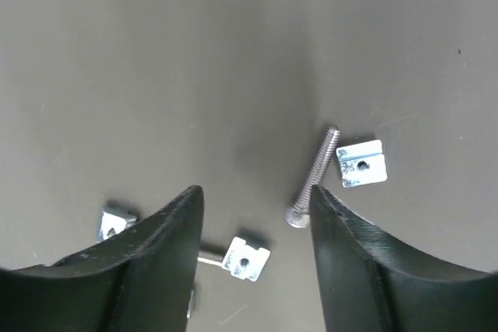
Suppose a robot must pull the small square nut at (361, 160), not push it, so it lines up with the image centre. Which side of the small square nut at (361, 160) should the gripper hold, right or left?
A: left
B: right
A
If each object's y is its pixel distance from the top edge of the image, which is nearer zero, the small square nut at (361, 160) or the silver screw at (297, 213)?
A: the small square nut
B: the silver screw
A
